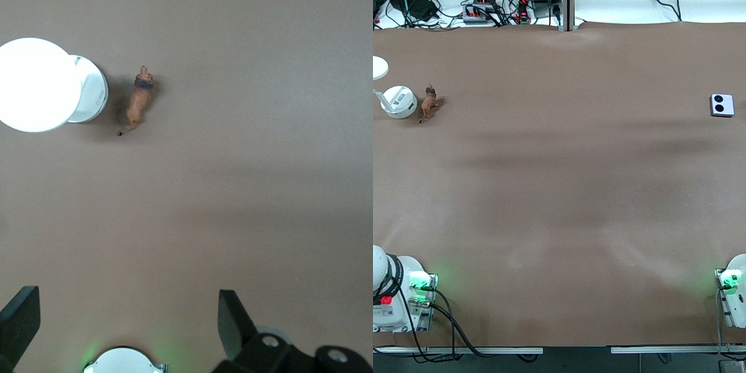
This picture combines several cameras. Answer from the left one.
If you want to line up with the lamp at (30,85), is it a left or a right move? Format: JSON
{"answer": "left"}
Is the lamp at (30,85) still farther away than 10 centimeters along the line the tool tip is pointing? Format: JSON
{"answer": true}
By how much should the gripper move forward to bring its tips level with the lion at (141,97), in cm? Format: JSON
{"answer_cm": 37.9}
